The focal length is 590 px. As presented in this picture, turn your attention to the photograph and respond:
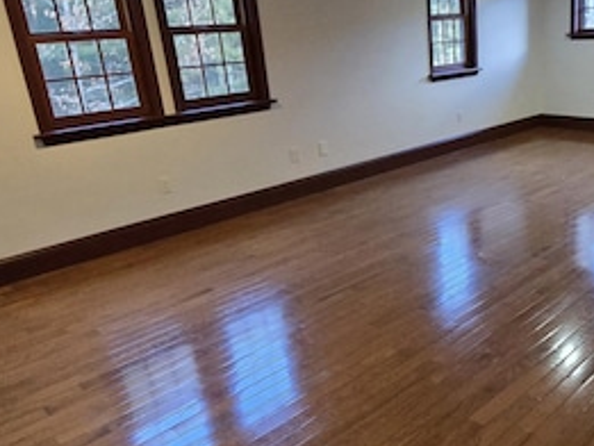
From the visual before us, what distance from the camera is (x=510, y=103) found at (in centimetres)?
696

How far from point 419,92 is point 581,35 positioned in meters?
2.38

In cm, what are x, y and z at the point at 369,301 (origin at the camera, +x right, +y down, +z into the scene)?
(43, 43, 324)

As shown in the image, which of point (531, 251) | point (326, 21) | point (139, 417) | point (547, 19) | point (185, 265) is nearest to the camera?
point (139, 417)

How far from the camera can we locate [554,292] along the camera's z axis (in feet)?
9.74

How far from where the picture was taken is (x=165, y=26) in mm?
4563

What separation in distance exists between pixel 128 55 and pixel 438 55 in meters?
3.25

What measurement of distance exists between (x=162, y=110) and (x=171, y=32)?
1.82 feet

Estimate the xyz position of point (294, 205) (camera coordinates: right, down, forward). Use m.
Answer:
(0.04, -0.14, 5.25)

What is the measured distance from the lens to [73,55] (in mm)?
4337

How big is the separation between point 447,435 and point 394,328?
2.84 ft

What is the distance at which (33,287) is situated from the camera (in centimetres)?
418

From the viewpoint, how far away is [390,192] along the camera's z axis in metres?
5.28

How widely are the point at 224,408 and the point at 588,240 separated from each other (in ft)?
8.19

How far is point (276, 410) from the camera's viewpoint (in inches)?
95.6

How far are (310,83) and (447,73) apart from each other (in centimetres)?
180

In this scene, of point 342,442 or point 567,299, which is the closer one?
point 342,442

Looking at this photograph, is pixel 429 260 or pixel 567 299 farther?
pixel 429 260

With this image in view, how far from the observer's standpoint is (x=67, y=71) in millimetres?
4328

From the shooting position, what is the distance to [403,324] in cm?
293

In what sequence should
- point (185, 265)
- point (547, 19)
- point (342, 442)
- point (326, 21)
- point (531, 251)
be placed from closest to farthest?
point (342, 442) → point (531, 251) → point (185, 265) → point (326, 21) → point (547, 19)

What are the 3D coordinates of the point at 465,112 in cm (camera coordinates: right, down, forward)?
(196, -127, 654)

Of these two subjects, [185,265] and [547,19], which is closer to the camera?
[185,265]
